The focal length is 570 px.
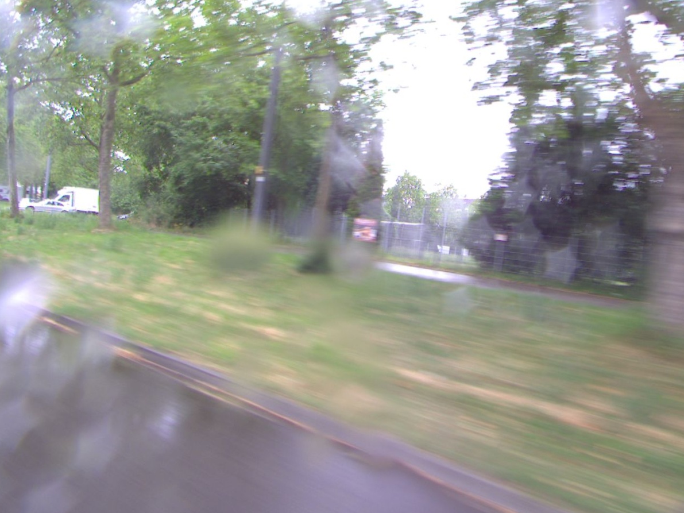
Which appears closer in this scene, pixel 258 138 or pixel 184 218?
pixel 258 138

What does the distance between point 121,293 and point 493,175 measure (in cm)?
1328

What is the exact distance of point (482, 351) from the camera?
654 centimetres

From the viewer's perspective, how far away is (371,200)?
23721 mm

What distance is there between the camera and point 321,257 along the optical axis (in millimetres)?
12309

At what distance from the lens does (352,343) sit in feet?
22.9

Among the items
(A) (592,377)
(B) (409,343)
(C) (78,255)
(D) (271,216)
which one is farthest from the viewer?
(D) (271,216)

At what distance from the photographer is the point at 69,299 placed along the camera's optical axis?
361 inches

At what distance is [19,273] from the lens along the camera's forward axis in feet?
38.2

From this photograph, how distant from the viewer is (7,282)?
1056cm

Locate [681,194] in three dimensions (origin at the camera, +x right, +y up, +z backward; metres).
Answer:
(3.61, 0.64, -5.61)

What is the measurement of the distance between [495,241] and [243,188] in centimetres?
1593

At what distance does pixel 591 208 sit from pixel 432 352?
11198mm

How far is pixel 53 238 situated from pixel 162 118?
17.5 metres

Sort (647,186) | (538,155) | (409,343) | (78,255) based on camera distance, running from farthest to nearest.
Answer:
1. (538,155)
2. (78,255)
3. (647,186)
4. (409,343)

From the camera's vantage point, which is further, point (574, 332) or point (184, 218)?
point (184, 218)

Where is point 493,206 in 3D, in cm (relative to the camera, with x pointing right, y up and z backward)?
(506, 162, -1850)

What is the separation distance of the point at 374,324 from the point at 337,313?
90cm

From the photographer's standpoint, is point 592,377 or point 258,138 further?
point 258,138

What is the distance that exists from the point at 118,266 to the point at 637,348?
11254 mm

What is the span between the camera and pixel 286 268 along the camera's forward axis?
12450 millimetres

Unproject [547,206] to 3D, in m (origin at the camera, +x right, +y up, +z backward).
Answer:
(6.10, 1.45, -16.24)

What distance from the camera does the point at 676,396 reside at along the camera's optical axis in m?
4.93
